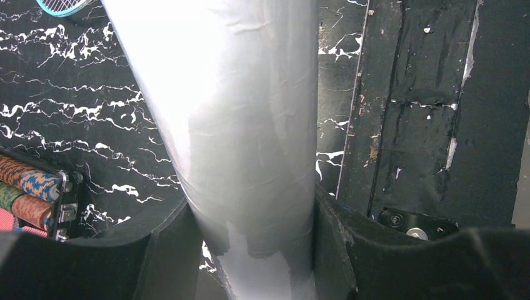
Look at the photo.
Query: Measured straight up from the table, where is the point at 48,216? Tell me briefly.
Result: Its height is 1.7 inches.
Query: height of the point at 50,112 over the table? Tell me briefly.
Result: Its height is 0.0 inches.
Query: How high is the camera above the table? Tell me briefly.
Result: The camera is at 12.3 inches.
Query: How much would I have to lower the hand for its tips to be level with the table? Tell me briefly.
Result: I'd estimate 6.8 inches.
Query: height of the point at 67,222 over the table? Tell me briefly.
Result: It's 0.9 inches up.
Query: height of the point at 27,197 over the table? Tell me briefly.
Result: Its height is 1.5 inches.
